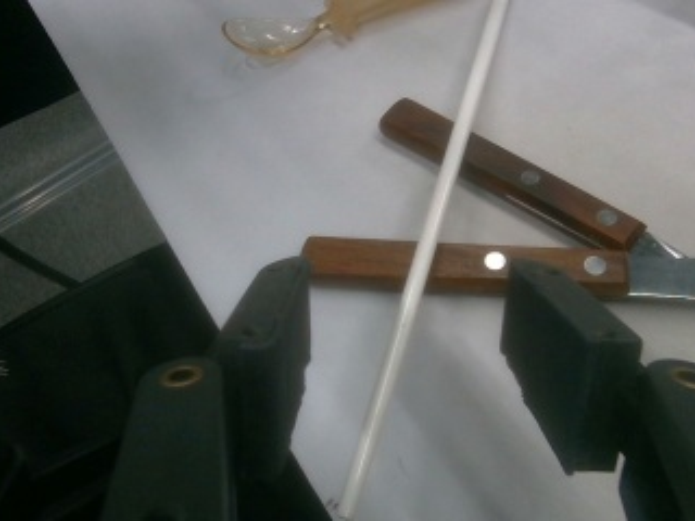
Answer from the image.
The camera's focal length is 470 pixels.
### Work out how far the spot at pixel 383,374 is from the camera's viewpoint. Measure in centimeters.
13.8 cm

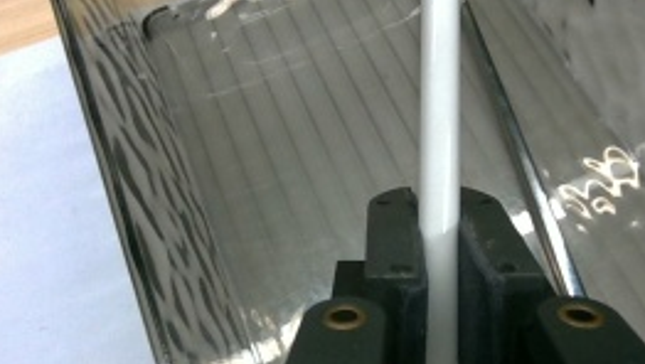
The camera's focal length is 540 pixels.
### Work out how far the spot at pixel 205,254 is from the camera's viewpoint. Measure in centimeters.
17.1 cm

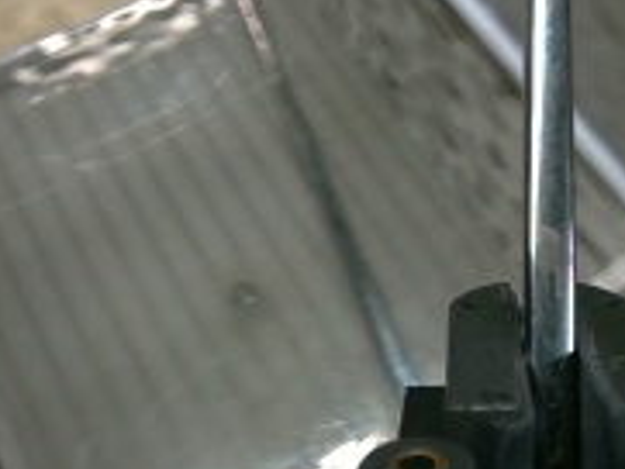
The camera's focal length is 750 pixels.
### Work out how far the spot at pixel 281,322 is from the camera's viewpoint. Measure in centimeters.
22.9 cm

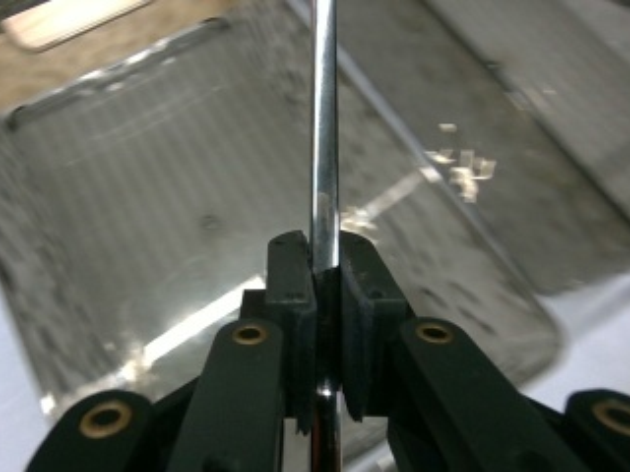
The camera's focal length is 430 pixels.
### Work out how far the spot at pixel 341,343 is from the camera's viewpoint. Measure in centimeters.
9.0 cm

